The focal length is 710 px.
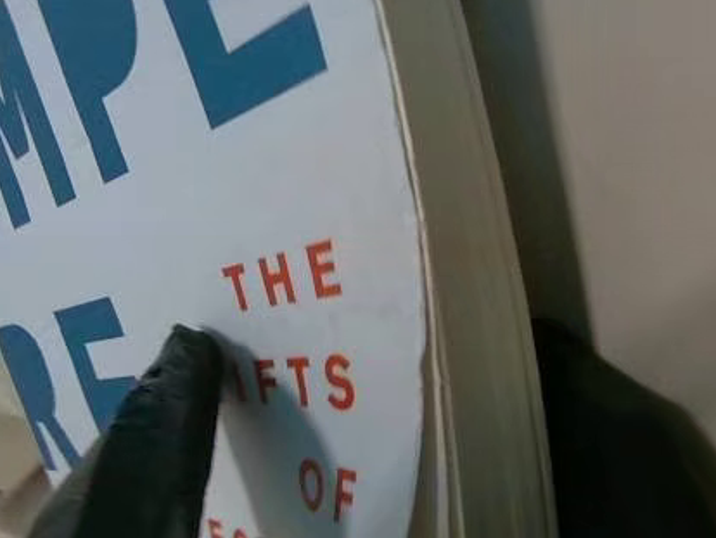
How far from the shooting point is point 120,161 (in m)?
0.111

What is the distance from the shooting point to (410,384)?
0.078 metres

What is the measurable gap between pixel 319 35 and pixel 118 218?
56mm

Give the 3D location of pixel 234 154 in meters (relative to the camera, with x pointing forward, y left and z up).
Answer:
(0.092, 0.016, 0.015)

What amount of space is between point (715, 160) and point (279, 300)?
0.053m

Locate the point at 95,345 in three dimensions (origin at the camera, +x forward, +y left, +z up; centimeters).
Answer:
(13.5, 5.1, -1.5)

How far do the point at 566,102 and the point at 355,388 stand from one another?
0.142ft

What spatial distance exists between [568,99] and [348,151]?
31mm

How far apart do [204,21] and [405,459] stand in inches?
2.30

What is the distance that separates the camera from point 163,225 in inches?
4.27

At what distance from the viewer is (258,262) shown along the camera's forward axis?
95 millimetres

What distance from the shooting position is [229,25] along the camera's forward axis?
8.6 cm

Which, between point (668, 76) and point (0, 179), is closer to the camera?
point (668, 76)

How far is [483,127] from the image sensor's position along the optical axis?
0.254 feet

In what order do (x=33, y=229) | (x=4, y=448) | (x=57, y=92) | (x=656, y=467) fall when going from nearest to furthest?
(x=656, y=467), (x=57, y=92), (x=33, y=229), (x=4, y=448)

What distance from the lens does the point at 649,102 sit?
83 millimetres

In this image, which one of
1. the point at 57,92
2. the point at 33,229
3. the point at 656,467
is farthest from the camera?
the point at 33,229

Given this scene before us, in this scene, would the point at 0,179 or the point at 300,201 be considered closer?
the point at 300,201

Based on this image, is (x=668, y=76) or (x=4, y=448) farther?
(x=4, y=448)

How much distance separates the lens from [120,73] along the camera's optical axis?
10.4 cm

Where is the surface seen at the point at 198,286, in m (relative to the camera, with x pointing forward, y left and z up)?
(0.107, 0.025, -0.003)

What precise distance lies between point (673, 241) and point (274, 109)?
4.8cm

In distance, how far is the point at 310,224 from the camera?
8.5cm
